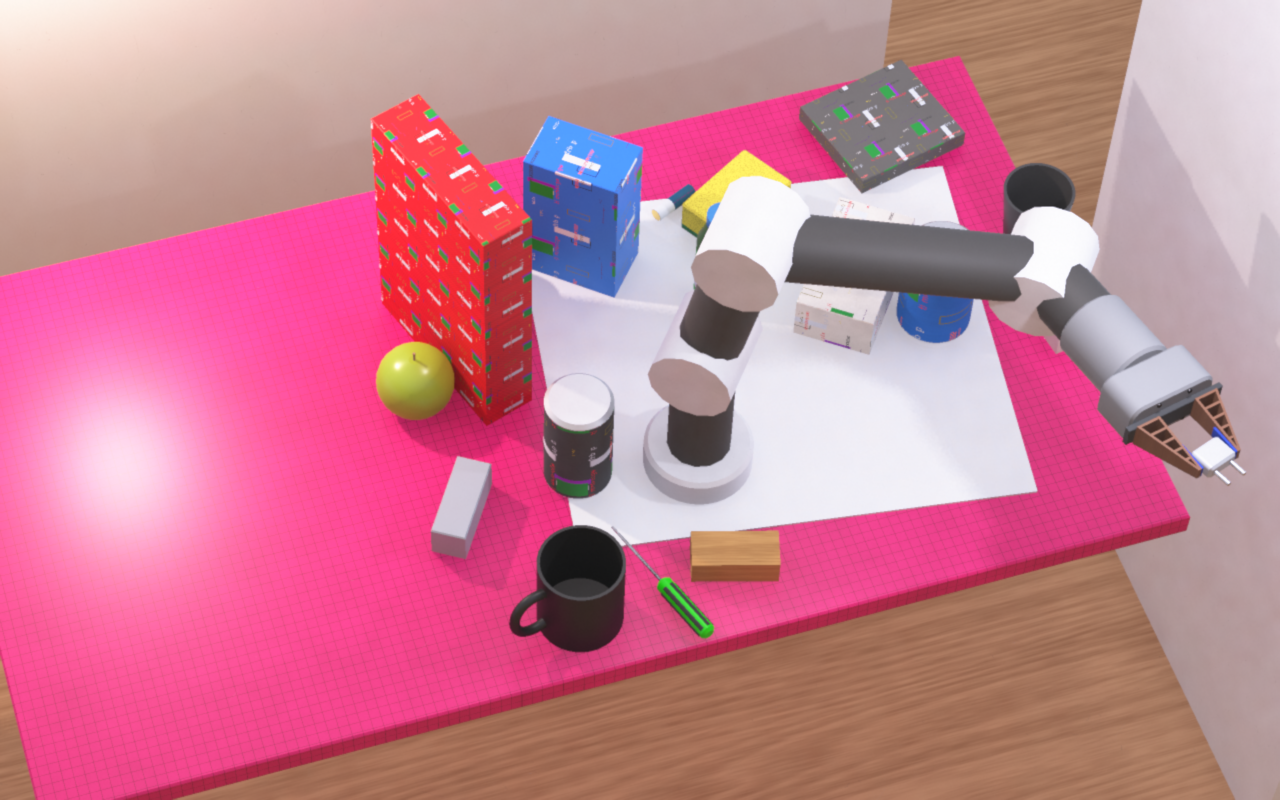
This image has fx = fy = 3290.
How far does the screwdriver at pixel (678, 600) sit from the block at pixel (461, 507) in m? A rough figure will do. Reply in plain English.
Close to 0.2 metres.
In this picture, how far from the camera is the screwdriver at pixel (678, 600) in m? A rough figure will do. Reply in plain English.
Close to 3.1 metres.
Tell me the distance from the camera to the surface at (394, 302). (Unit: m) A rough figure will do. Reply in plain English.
Somewhere near 3.2 metres.
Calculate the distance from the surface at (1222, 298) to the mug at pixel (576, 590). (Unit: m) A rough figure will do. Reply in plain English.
~0.9 metres
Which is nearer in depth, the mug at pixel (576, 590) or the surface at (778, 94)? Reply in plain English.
It looks like the mug at pixel (576, 590) is nearer.
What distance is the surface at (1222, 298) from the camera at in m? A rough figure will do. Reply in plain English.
I'd estimate 3.5 metres.
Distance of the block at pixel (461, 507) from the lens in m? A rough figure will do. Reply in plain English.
It's 3.1 metres away.
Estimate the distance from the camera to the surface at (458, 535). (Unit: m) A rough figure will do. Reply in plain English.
The depth is 3.1 metres.
